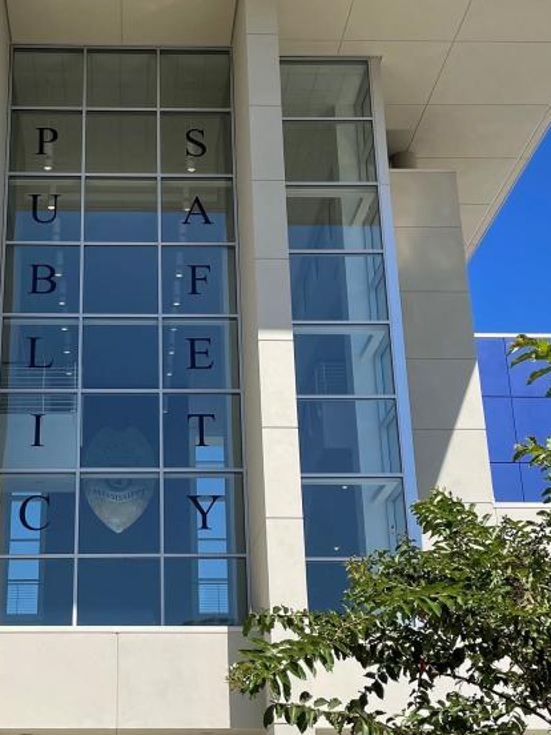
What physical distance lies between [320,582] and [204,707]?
2725 mm

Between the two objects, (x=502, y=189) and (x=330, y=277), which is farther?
(x=502, y=189)

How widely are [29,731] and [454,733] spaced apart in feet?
42.3

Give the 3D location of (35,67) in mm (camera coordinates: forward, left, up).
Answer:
(22120, 4342, 5444)

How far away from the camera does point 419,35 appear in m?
22.2

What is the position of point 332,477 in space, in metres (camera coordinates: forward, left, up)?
(19.61, -0.85, -1.69)

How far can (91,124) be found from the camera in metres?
22.0

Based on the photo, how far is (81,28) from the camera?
71.6 ft

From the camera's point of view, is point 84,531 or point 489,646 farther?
point 84,531

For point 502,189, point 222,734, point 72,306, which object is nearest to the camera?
point 222,734

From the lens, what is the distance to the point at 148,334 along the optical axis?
67.5 feet

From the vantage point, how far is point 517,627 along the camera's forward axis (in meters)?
5.12

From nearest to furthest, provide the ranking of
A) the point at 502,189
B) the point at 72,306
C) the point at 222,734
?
1. the point at 222,734
2. the point at 72,306
3. the point at 502,189

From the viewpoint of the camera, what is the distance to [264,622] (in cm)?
514

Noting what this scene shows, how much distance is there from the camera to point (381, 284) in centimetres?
2088

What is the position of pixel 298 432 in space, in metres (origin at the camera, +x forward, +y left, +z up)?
(19.32, -0.34, -0.98)

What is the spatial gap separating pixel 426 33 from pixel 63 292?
786 centimetres

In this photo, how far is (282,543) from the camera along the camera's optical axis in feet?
57.6

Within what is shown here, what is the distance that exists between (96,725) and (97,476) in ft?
13.1

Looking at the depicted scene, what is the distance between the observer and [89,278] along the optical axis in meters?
20.9

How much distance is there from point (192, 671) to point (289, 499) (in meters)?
2.73

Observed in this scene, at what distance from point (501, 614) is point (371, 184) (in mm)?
17139

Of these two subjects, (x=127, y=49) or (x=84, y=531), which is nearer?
(x=84, y=531)
